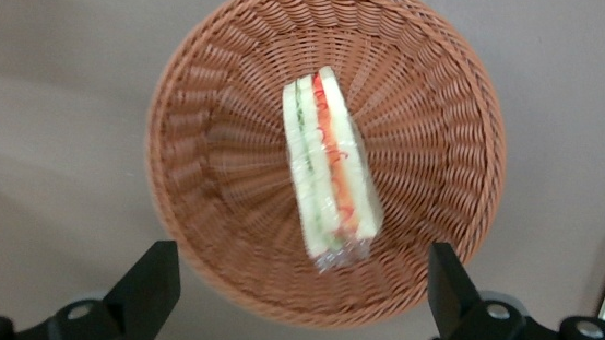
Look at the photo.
Which direction, right or left, gets the sandwich over to the basket near column 215, row 119?
[A] left
[B] right
A
Does the sandwich measure over 4 inches across?
[A] Yes
[B] No
B
